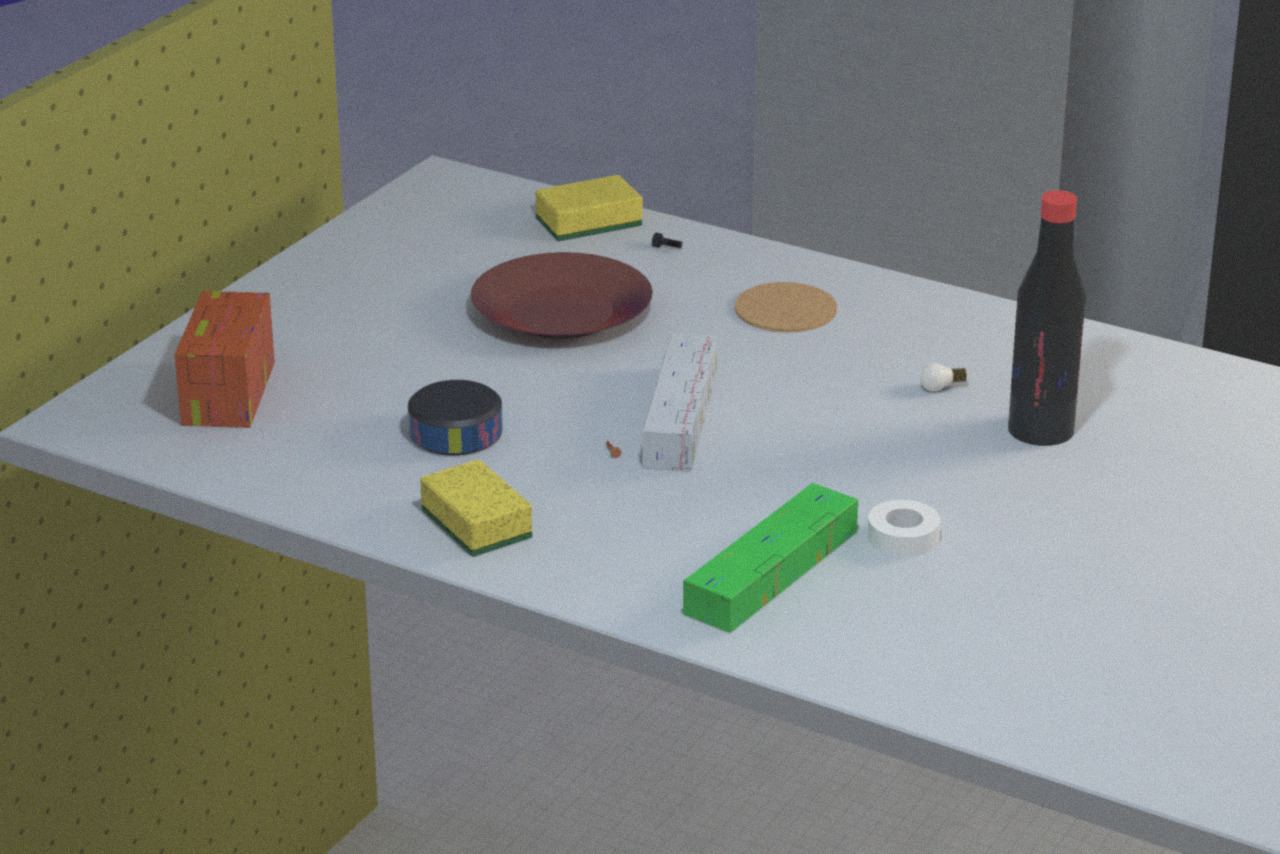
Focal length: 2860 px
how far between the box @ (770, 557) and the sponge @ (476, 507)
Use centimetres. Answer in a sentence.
Taking depth into account, the box @ (770, 557) and the sponge @ (476, 507) are 26 centimeters apart.
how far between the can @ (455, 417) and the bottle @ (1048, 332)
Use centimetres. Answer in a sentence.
Taking depth into account, the can @ (455, 417) and the bottle @ (1048, 332) are 53 centimeters apart.
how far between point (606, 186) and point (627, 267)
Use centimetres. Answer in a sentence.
Taking depth into account, point (606, 186) and point (627, 267) are 17 centimeters apart.
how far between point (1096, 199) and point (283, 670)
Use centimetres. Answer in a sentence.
Taking depth into account, point (1096, 199) and point (283, 670) are 149 centimeters apart.
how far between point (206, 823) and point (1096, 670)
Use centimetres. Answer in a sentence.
Taking depth into account, point (206, 823) and point (1096, 670) are 138 centimeters apart.
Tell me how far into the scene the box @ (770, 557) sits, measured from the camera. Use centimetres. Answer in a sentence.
The box @ (770, 557) lies at roughly 234 centimeters from the camera.
